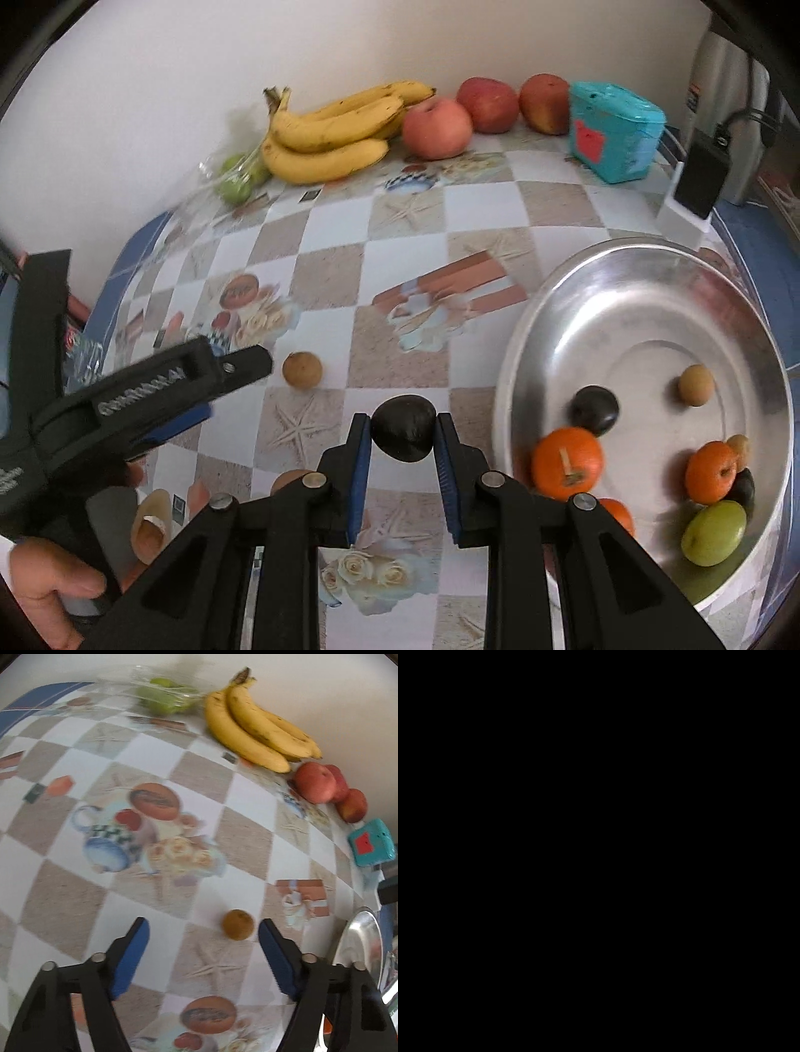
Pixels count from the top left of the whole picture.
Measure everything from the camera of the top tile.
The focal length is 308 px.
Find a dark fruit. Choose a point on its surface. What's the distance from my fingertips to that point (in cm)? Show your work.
Where the fingertips would meet: pixel (400, 428), depth ~ 12.9 cm
Dark fruit: pixel (404, 425), depth ~ 11.2 cm
Ahead = object depth - fingertip depth = 11.2 - 12.9 = -1.7 cm
Right of the fingertips ~ 0.1 cm
Down from the fingertips ~ -0.6 cm
Distance = sqrt(ahead**2 + right**2 + down**2) = sqrt((-1.7)**2 + 0.1**2 + (-0.6)**2) = 1.8 cm
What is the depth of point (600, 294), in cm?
16.3
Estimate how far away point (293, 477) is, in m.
0.177
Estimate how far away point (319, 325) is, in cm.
22.2
